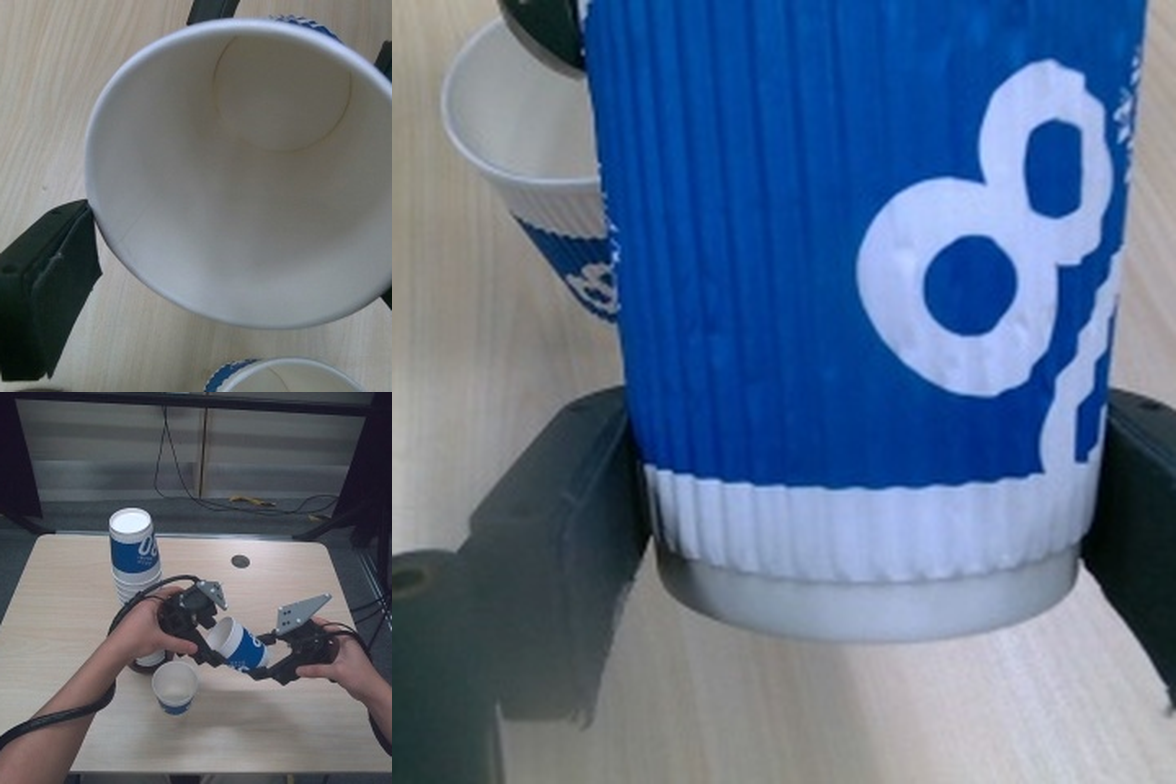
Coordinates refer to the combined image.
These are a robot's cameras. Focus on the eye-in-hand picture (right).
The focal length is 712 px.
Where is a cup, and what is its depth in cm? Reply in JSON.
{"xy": [860, 295], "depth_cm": 6.4}
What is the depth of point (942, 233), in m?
0.06
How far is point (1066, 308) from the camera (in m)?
0.07
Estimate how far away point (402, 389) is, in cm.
24.9
